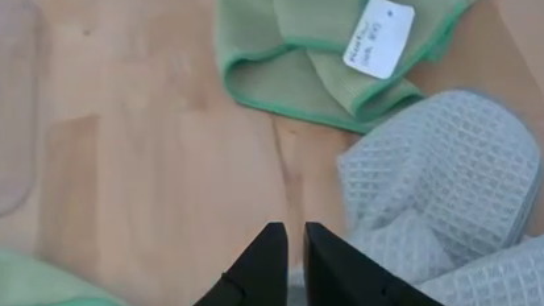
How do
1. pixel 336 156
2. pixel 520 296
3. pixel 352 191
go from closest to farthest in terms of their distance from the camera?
pixel 520 296
pixel 352 191
pixel 336 156

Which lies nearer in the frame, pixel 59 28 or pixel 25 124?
pixel 25 124

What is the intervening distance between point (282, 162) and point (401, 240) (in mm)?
109

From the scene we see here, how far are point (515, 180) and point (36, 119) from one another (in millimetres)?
360

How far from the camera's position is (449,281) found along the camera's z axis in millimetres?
201

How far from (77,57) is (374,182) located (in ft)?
0.934

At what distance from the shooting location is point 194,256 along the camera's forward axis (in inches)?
11.14

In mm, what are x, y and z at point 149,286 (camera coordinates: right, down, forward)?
(-82, 89, 278)

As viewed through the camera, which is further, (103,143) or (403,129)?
(103,143)

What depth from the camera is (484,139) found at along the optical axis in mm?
266

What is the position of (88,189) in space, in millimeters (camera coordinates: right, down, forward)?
(-139, 28, 317)

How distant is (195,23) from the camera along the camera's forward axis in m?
0.375

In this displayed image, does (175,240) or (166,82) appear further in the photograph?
(166,82)

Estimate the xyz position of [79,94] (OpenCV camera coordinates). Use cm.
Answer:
(-16.4, -5.0, 35.9)

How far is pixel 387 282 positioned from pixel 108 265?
0.260 metres

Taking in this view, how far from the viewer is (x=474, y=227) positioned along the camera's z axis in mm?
240

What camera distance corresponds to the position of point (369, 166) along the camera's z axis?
0.267m

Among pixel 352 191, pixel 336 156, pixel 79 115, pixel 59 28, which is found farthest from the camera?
pixel 59 28

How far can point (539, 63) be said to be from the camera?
310 millimetres

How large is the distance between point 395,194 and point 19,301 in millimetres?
254

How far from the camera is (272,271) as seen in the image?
0.251ft

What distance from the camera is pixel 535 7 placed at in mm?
332

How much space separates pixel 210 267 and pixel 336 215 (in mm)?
90
